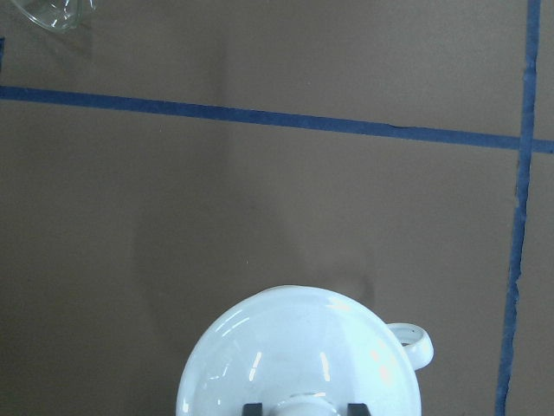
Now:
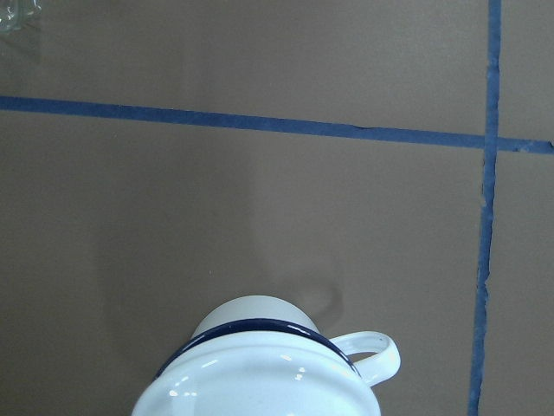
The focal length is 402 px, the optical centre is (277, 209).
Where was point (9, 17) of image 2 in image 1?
[66, 17]
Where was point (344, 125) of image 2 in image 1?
[381, 124]
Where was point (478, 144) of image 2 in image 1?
[513, 145]
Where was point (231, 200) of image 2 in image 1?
[269, 194]
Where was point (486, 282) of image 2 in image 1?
[517, 281]
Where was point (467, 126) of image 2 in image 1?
[503, 127]
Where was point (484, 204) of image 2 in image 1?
[517, 205]
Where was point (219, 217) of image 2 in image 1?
[257, 210]
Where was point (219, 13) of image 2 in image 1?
[261, 14]
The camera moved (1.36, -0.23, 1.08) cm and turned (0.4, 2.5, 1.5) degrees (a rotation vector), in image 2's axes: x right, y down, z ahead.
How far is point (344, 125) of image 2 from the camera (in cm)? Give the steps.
Match in image 1: (381, 124)
Lens distortion: small
Corrected for the turn = (381, 124) rotated by (-0.4, -2.5, -1.5) degrees = (360, 125)
Shift in x = 360 - 344 = 16 px
Pixels from centre = 360 - 277 = 83 px
Depth = (focal length × move right - pixels from centre × move ahead) / shift = (402 × 1.36 - 83 × 1.08) / 16 = (546.72 - 89.64) / 16 = 457.08 / 16 = 28.6 cm
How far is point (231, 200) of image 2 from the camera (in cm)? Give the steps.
Match in image 1: (269, 194)
Lens distortion: small
Corrected for the turn = (269, 194) rotated by (-0.4, -2.5, -1.5) degrees = (251, 197)
Shift in x = 251 - 231 = 20 px
Pixels from centre = 251 - 277 = -26 px
Depth = (focal length × move right - pixels from centre × move ahead) / shift = (402 × 1.36 - (-26) × 1.08) / 20 = (546.72 - (-28.08)) / 20 = 574.8 / 20 = 28.7 cm
